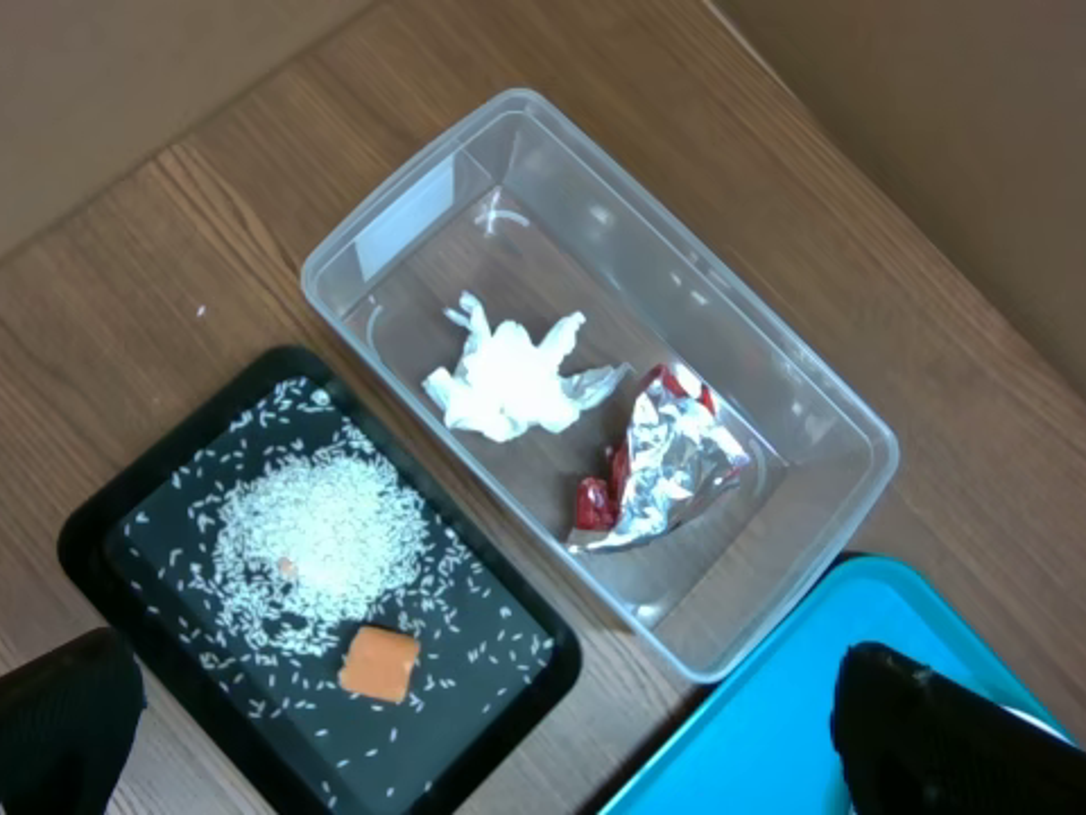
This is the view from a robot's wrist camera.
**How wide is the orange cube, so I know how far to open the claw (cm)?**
3.9 centimeters

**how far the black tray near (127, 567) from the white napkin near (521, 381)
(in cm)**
26.7 centimeters

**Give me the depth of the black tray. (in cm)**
44.8 centimeters

